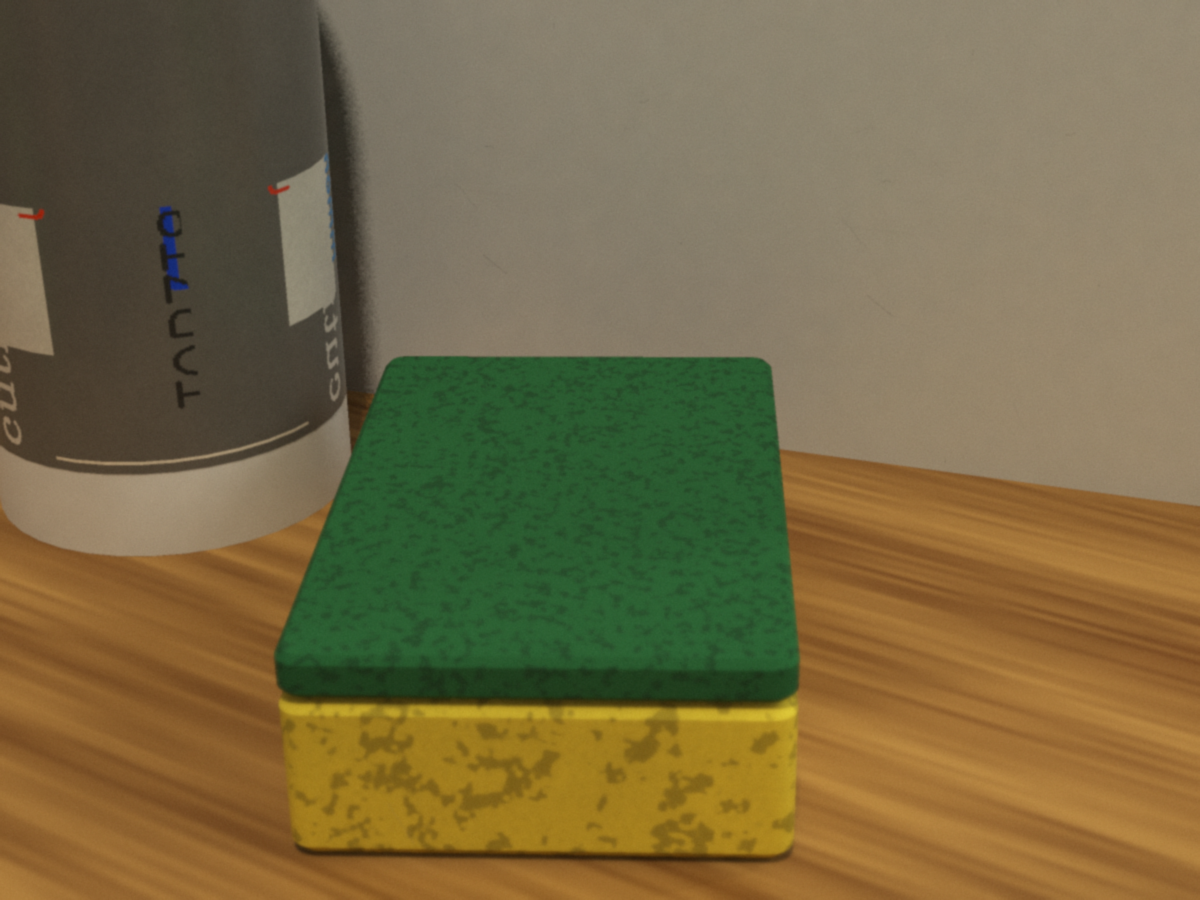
measured depth of the sponge at pixel x=550, y=616 - 9 inches.
point x=1002, y=127 range from camera - 12 inches.
3D dist point x=463, y=478 to point x=1002, y=127 - 4 inches.
camera-to-point x=575, y=469 distance - 11 inches.
